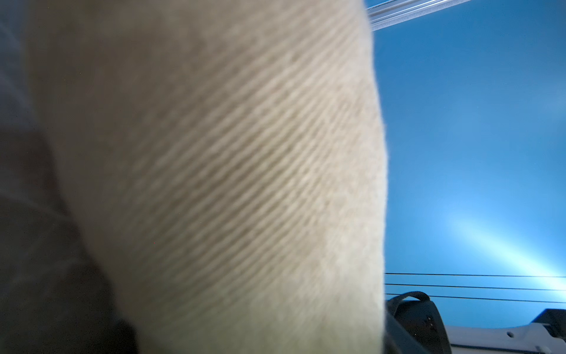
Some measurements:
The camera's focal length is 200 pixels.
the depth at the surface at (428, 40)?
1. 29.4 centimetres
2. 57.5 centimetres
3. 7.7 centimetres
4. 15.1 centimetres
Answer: 2
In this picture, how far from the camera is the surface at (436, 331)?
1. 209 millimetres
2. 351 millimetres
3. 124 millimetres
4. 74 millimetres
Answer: 1
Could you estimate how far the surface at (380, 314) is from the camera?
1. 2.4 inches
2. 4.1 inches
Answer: 1
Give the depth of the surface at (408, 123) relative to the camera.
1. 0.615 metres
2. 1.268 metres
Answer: 1
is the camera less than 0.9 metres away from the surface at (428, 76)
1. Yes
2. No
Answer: 1
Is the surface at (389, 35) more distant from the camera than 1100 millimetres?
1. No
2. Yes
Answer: 1
